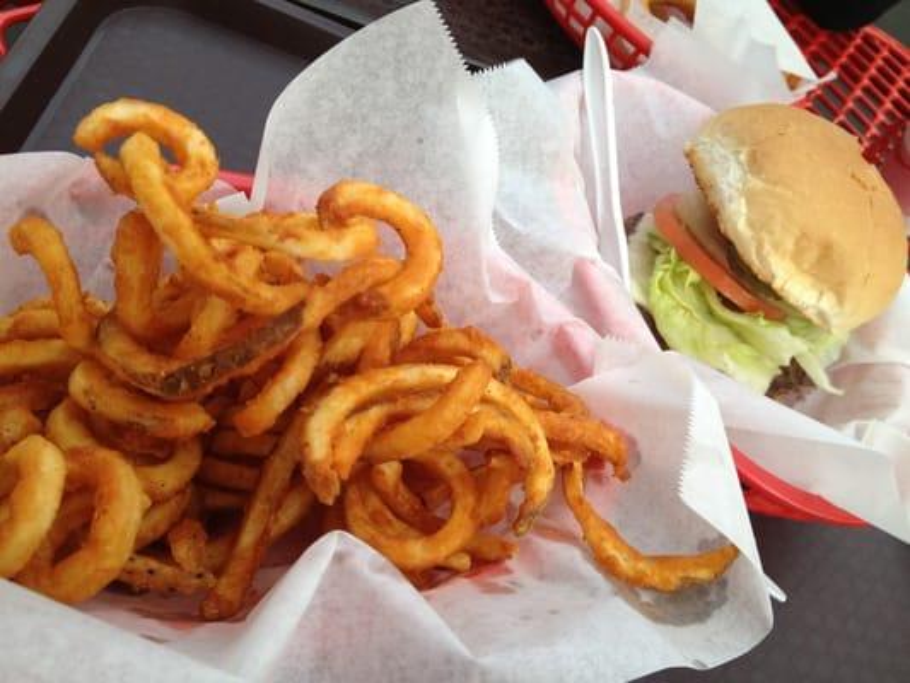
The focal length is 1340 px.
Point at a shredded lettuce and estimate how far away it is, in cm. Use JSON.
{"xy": [723, 323], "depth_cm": 60.7}
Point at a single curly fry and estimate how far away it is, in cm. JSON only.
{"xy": [193, 239], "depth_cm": 38.3}
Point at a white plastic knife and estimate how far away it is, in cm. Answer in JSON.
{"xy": [603, 156], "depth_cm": 57.2}
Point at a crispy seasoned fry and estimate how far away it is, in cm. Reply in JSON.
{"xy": [415, 385], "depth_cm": 41.4}
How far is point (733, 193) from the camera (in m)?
0.587
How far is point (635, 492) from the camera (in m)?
0.454
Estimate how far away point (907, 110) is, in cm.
74.6
